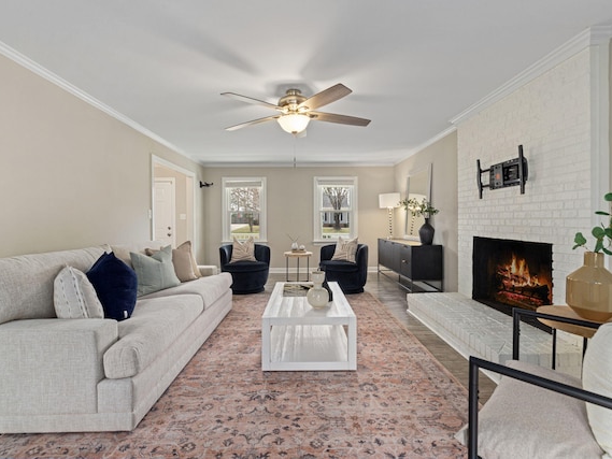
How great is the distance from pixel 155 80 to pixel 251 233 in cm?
466

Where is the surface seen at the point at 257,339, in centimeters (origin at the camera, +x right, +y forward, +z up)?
(-48, 320, -109)

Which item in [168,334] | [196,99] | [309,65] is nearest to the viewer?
[168,334]

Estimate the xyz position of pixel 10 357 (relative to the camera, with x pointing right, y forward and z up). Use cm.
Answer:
(-160, 174, -69)

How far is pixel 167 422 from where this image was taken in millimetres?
1884

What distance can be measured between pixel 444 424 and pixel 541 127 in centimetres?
249

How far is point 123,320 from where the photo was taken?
227 cm

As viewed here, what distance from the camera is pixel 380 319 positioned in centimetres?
379

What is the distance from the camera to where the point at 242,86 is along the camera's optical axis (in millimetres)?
3052

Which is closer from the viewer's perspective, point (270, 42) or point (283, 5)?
point (283, 5)

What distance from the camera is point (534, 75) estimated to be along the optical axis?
2.76m

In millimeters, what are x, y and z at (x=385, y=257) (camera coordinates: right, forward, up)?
(1540, 6212, -542)

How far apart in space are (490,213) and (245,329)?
9.63 feet

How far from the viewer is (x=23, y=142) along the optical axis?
2.53 meters

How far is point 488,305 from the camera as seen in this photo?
3.54 m

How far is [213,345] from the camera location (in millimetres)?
3038

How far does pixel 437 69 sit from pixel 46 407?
3584 millimetres

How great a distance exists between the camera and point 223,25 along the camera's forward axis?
6.86 feet

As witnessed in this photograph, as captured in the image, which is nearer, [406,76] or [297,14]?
[297,14]

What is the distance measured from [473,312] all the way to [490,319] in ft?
0.79

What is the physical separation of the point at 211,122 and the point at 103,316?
9.31 ft

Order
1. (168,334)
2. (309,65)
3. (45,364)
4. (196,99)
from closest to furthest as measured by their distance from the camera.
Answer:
(45,364) → (168,334) → (309,65) → (196,99)

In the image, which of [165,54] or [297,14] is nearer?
[297,14]
